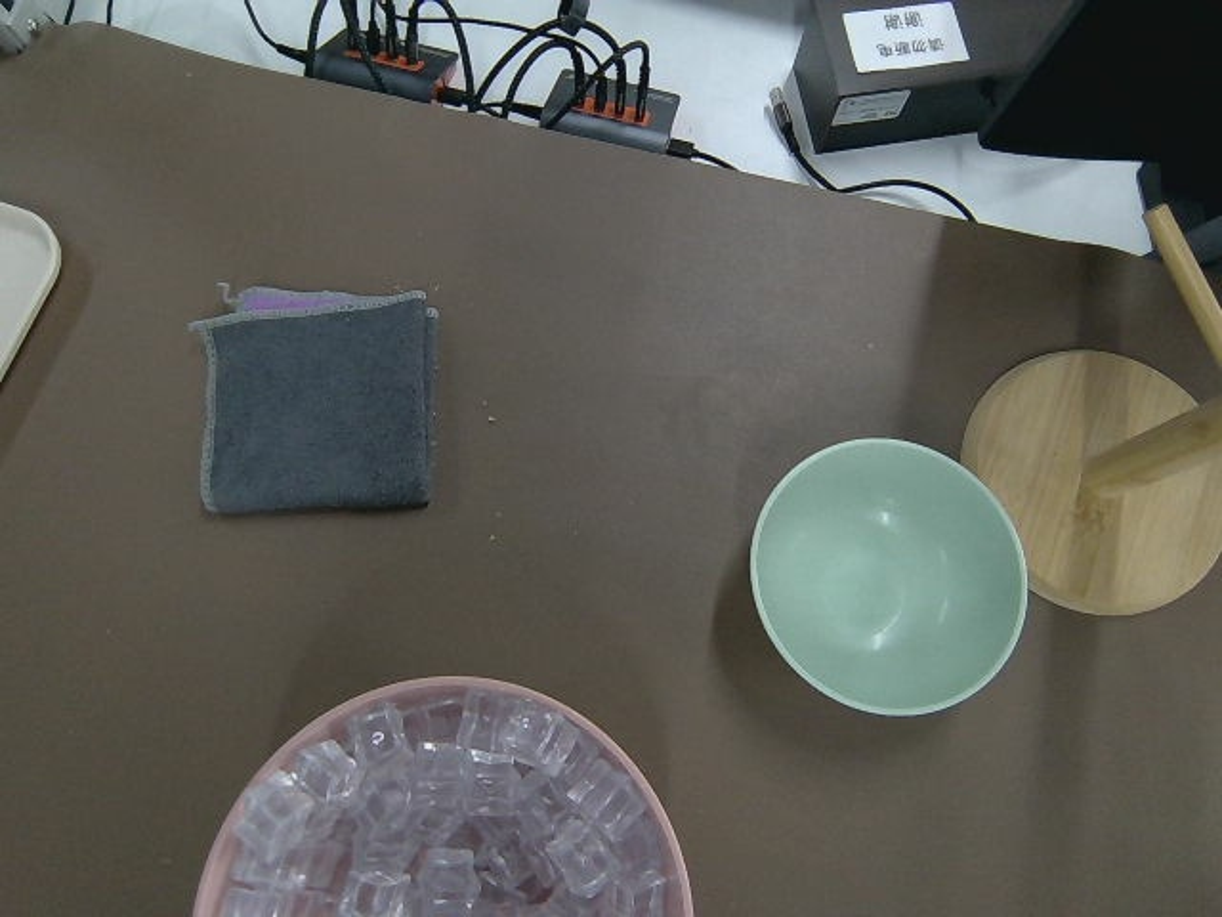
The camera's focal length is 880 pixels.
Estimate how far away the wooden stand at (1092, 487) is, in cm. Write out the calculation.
Real span ≈ 14.9 cm
Opposite edges: (1092, 352), (1092, 612)
Span in the image = 612 − 352 = 260 px
Distance from the camera = focal length × real span ÷ span in the image = 880 × 14.9 ÷ 260 = 50.4 cm
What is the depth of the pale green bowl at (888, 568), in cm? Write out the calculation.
Real span ≈ 13.3 cm
Opposite edges: (888, 440), (888, 713)
Span in the image = 713 − 440 = 273 px
Distance from the camera = focal length × real span ÷ span in the image = 880 × 13.3 ÷ 273 = 42.9 cm
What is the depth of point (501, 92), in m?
0.663
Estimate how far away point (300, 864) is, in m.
0.375
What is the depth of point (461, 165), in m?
0.545
